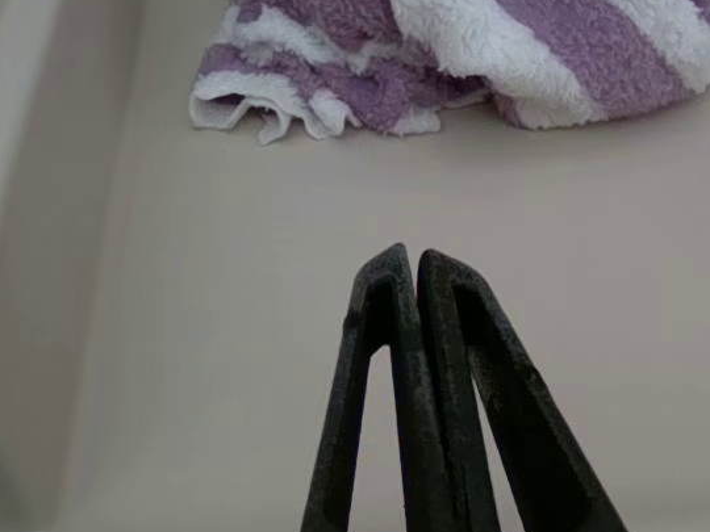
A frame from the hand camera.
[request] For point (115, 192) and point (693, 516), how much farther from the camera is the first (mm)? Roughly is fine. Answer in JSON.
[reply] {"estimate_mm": 76}
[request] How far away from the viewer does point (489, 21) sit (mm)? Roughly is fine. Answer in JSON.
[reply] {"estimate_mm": 245}
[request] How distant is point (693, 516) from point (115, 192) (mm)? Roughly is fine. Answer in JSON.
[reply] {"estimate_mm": 192}
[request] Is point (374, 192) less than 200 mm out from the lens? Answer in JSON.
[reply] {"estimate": false}
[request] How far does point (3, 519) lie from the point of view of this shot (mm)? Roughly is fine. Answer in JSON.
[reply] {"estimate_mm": 187}
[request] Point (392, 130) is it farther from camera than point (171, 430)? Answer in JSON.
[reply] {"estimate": true}
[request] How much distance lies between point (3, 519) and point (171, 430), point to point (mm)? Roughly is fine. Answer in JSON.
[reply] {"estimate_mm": 44}
